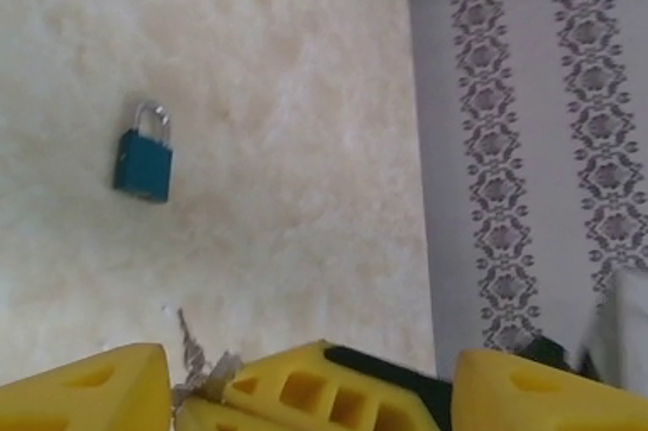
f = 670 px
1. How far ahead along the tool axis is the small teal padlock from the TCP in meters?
0.282 m
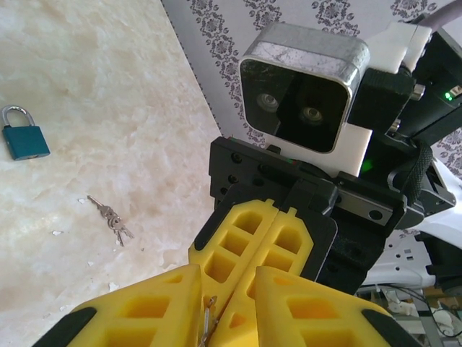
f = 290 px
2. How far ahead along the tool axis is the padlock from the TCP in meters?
0.225 m
